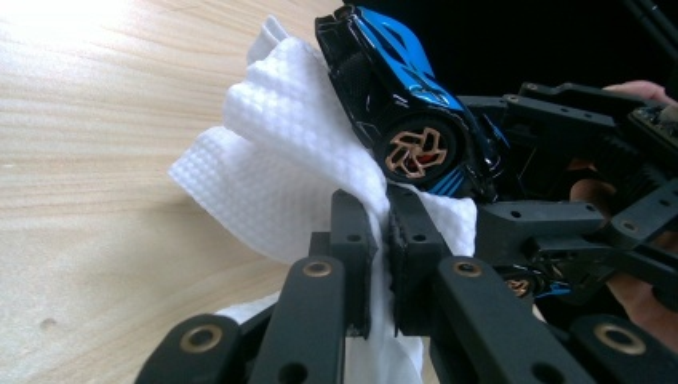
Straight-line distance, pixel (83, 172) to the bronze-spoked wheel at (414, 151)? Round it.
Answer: Roughly 12 centimetres.
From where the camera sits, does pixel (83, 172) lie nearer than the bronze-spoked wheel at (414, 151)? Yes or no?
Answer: No.
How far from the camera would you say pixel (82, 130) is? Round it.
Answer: It's 14 centimetres away.
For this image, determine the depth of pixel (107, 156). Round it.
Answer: I'd estimate 14 centimetres.
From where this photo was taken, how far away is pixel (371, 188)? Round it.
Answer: 9 centimetres.
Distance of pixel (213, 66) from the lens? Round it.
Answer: Somewhere near 22 centimetres.
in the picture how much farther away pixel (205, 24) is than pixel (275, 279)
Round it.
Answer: 7 centimetres.
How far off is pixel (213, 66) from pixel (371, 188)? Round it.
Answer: 17 centimetres or so.
